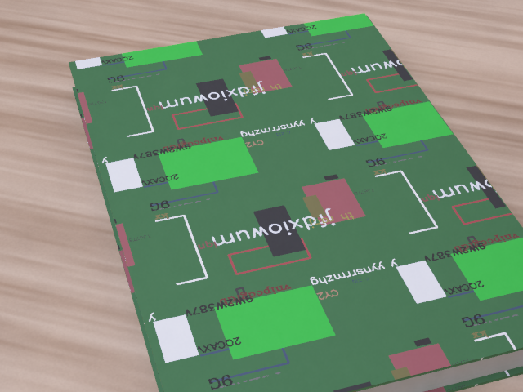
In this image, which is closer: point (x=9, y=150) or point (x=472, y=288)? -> Point (x=472, y=288)
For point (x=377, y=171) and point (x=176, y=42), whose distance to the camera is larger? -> Point (x=176, y=42)
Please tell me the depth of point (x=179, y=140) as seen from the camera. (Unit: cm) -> ~35.5 centimeters
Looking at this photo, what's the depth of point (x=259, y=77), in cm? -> ~38.3 centimeters
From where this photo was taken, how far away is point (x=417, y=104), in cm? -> ~37.0 centimeters
